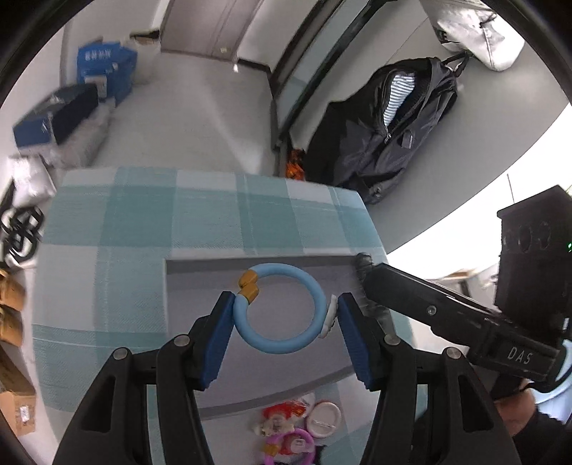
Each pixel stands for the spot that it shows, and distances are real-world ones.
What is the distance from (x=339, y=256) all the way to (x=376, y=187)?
1.058 feet

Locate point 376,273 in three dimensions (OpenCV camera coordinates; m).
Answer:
(0.047, 0.015, 0.107)

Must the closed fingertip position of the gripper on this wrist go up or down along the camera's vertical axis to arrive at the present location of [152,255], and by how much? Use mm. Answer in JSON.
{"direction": "up", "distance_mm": 25}

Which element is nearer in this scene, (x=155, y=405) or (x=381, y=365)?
(x=381, y=365)

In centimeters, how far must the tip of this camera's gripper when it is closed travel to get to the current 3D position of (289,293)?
8.5

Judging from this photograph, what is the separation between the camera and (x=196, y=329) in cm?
8.3

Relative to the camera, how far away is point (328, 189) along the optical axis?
329 mm

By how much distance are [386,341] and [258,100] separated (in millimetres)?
1644

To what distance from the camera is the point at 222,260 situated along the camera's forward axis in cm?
13.9

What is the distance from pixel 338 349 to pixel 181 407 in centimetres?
19.5

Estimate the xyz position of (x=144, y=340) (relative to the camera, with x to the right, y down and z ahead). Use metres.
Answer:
(-0.111, 0.076, 0.135)

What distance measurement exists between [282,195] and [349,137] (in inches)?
9.99

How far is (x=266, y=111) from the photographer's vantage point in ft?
4.134

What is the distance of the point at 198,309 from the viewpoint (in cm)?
16.8

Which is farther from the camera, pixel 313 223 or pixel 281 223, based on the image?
pixel 313 223

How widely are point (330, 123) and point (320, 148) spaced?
7.4cm

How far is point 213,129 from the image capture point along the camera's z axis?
0.952 m

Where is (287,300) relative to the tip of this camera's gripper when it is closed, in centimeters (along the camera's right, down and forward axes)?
(0.2, 2.0, 8.0)

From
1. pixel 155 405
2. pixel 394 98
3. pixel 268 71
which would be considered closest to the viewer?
pixel 155 405

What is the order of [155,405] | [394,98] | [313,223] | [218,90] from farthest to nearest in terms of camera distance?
[218,90] → [394,98] → [313,223] → [155,405]

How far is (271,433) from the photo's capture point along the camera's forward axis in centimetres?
13.5

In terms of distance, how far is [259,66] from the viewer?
5.463ft

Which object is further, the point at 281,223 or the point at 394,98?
the point at 394,98

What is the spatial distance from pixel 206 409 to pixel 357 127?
49.7cm

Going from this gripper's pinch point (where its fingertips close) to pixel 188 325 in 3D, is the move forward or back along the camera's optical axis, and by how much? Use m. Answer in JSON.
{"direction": "forward", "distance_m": 0.027}

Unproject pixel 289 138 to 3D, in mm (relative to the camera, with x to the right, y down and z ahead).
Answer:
(15, -512, 988)

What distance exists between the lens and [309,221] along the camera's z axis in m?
0.277
